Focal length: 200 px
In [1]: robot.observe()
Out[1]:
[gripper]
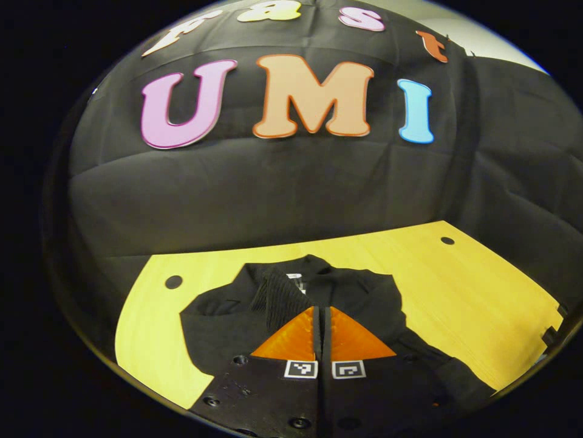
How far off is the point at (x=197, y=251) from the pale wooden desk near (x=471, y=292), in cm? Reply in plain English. It comes to 81.0 cm.
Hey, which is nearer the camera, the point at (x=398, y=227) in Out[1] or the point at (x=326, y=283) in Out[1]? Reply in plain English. That would be the point at (x=326, y=283) in Out[1].
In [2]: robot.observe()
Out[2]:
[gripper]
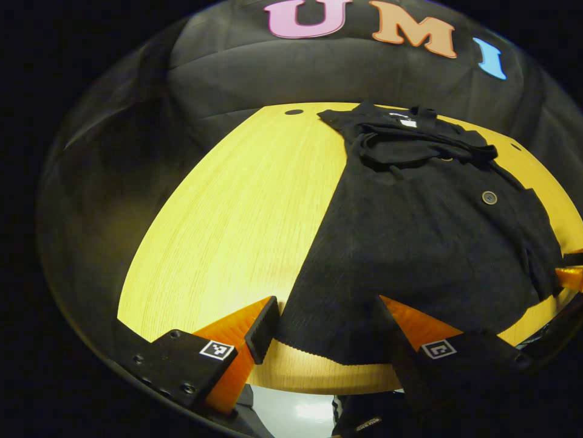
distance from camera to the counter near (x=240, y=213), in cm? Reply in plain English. The camera is 21.5 cm from the counter near (x=240, y=213).
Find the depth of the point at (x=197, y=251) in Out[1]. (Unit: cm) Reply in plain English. It's 57.2 cm away.
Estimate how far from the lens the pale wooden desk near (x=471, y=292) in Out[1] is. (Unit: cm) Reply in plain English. 28.5 cm, roughly.
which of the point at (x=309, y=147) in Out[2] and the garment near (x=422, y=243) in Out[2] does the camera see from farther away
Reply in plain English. The point at (x=309, y=147) in Out[2], by depth.
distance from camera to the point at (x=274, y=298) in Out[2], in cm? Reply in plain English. Depth: 13.4 cm.
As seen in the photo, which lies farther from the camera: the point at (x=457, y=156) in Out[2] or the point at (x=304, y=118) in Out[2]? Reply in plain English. The point at (x=304, y=118) in Out[2] is farther.
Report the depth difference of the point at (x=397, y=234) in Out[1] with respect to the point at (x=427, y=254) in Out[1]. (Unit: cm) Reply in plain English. 14.0 cm more distance.
